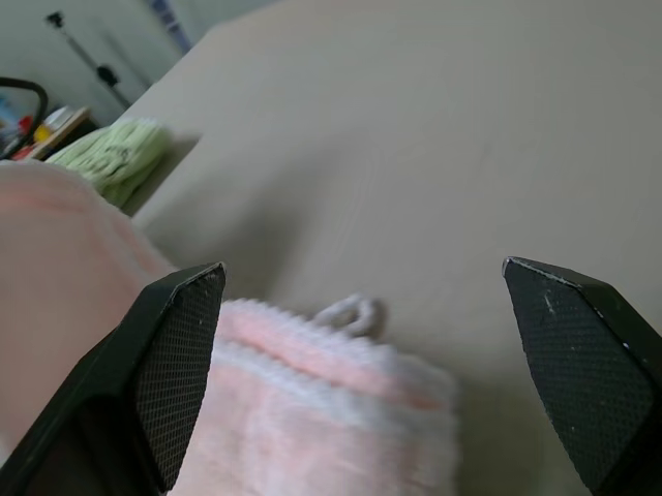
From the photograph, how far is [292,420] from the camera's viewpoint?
143 millimetres

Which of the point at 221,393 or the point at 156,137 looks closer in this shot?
the point at 221,393

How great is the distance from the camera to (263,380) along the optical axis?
16.4cm

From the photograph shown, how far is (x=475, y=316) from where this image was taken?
15.9 cm

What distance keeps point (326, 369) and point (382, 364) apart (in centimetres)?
2.3

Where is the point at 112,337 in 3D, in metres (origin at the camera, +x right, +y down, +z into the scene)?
(-0.034, 0.015, 0.065)

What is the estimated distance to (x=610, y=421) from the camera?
6.4 cm

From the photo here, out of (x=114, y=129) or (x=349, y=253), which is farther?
(x=114, y=129)

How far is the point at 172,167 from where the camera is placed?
16.96 inches

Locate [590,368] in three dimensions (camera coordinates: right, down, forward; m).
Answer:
(0.045, 0.021, 0.069)

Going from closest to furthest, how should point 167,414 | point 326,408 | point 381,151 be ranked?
point 167,414
point 326,408
point 381,151

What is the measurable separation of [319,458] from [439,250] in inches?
4.14

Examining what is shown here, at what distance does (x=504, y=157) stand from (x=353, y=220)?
0.09 m

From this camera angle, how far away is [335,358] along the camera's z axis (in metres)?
0.15

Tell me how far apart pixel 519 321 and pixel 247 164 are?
11.45 inches

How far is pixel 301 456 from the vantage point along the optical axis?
0.13m

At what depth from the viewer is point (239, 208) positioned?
1.002ft

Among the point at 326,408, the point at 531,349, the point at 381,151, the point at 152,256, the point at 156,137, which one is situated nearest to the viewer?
the point at 531,349

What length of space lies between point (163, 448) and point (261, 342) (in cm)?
11.6

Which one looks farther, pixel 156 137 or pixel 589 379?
pixel 156 137

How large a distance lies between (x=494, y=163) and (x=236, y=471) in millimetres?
184

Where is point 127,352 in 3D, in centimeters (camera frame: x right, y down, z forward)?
(-3.0, 1.6, 6.1)

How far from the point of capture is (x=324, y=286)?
0.684ft
